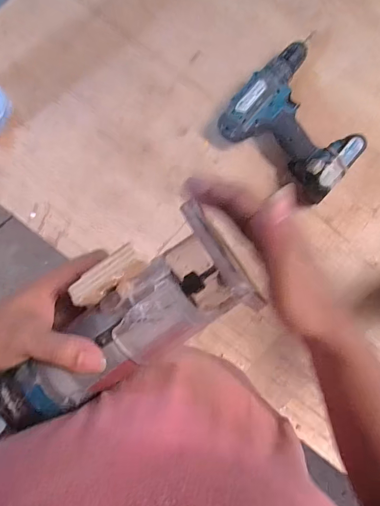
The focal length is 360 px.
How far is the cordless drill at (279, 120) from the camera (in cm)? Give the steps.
Opposite edges: (251, 76), (351, 166)
Real span ≈ 21.1 cm
Span in pixels = √((351 - 251)² + (166 - 76)²) = 135 px
Distance = focal length · real span / span in pixels = 360 · 21.1 / 135 = 56.3 cm
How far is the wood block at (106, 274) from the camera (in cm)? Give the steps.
Opposite edges: (71, 303), (139, 253)
Real span ≈ 6.4 cm
Span in pixels = √((139 - 71)² + (303 - 253)²) = 84 px
Distance = focal length · real span / span in pixels = 360 · 6.4 / 84 = 27.4 cm
